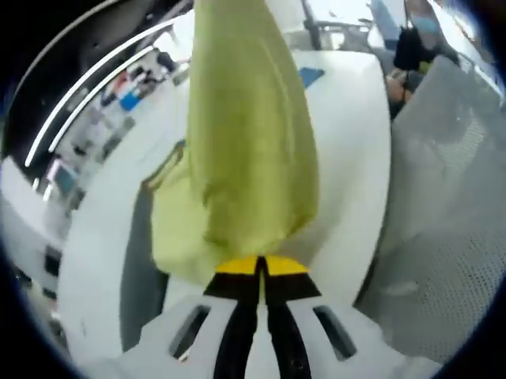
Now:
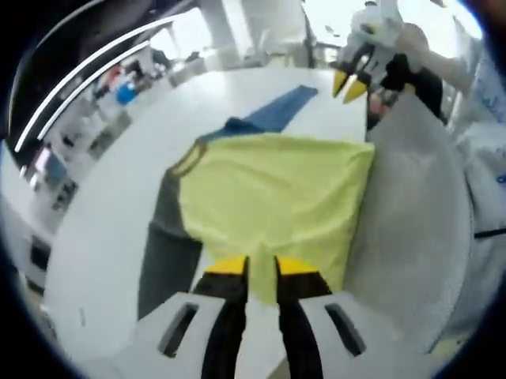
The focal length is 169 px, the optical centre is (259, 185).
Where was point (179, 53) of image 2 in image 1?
[182, 54]
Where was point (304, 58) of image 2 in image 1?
[308, 42]
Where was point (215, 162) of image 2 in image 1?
[193, 171]
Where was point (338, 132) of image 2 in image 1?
[353, 118]
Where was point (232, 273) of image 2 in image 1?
on the gripper
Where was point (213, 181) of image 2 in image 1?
[187, 198]
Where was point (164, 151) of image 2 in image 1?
[149, 160]
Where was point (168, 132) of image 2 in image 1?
[157, 137]
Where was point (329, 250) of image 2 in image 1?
hidden
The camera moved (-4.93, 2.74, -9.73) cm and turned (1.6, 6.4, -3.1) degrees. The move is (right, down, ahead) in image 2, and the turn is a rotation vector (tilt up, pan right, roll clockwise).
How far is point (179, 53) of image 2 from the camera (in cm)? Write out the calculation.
Match in image 1: (182, 54)
Lens distortion: too large to triangulate
Estimated depth ≈ 376.9 cm
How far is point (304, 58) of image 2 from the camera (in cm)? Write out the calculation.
Match in image 1: (308, 42)
Lens distortion: too large to triangulate
Estimated depth ≈ 174.9 cm
